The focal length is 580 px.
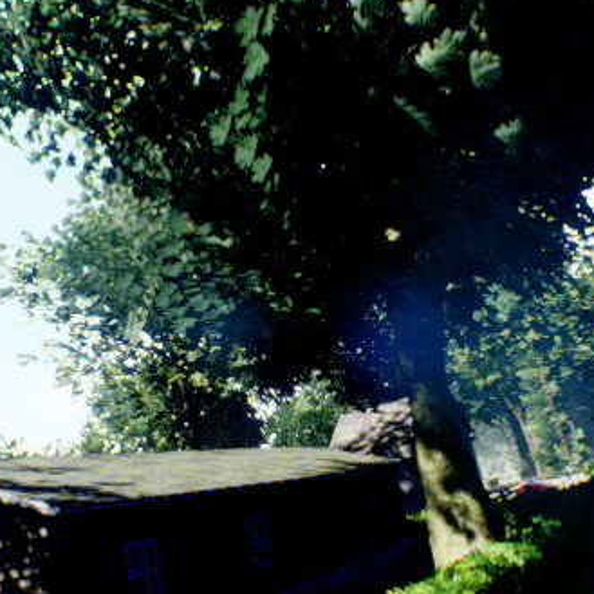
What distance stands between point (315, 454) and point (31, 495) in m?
17.8

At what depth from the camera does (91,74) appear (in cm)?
1400

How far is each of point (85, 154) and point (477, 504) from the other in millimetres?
14607

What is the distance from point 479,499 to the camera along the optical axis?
16115 mm

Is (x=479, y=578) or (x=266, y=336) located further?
(x=266, y=336)

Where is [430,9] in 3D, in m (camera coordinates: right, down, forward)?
(1.65, -3.50, 7.38)

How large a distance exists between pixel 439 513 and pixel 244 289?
349 inches

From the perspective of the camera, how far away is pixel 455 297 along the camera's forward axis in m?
28.5

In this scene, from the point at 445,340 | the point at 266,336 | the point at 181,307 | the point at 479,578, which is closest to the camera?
the point at 479,578

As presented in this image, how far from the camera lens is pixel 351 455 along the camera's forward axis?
2906 cm

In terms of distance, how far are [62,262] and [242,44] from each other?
39.3 feet

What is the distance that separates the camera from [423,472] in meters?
17.2

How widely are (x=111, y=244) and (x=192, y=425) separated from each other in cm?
2047

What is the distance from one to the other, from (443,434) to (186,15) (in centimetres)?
1271

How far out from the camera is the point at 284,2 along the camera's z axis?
28.6 feet

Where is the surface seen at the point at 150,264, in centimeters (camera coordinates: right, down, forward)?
(-414, -85, 1649)

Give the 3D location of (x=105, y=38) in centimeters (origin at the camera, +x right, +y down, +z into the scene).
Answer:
(-351, -468, 1100)

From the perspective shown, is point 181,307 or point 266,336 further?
point 266,336

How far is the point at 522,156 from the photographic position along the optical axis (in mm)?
13772

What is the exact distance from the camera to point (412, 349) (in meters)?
17.9

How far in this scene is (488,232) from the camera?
413 inches

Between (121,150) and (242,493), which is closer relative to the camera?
(121,150)

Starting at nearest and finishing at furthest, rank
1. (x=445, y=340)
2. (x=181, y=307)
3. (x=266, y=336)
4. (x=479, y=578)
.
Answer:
(x=479, y=578), (x=181, y=307), (x=266, y=336), (x=445, y=340)
